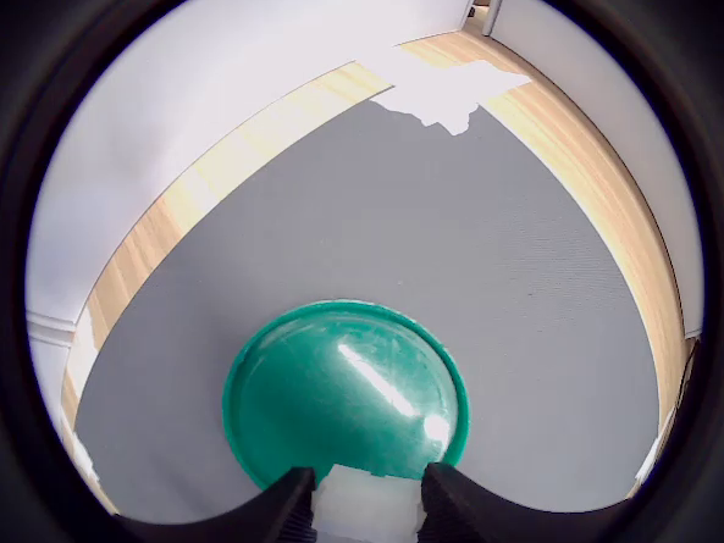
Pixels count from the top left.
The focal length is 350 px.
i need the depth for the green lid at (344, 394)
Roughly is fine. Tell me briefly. In this image, the depth of the green lid at (344, 394) is roughly 4 in.
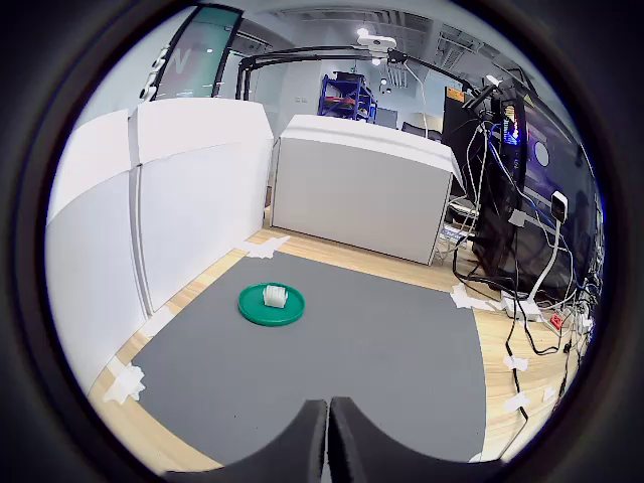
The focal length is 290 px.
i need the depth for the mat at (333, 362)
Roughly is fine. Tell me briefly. In this image, the depth of the mat at (333, 362) is roughly 11 in.
